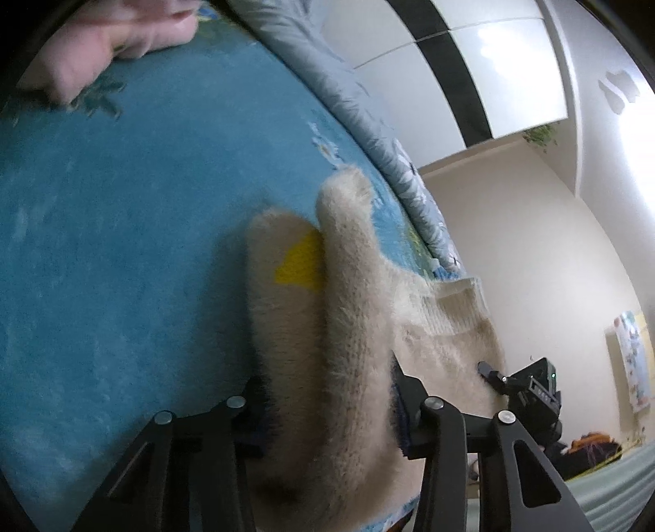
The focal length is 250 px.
What's the camera depth reading for point (121, 337), in centimetres? Tell me briefly.
Approximately 7.5 cm.
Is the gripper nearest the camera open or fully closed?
It is partly open, with its jaws apart on either side of the material between them.
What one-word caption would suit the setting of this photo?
Bedroom
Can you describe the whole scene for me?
A black two-fingered gripper is at a fuzzy beige knitted item with a yellow patch, over a bed covered by a blue blanket. Pale patterned fabric runs along the far edge, and something pink lies in the top left corner. Behind are a glossy white cabinet with a black stripe, a plain wall with a picture, and another black robotic device.
How far away does the blue floral blanket at pixel (123, 246) sit from the point where this was shot, in centimetres? Tell me briefly.
It's about 8.5 cm away.
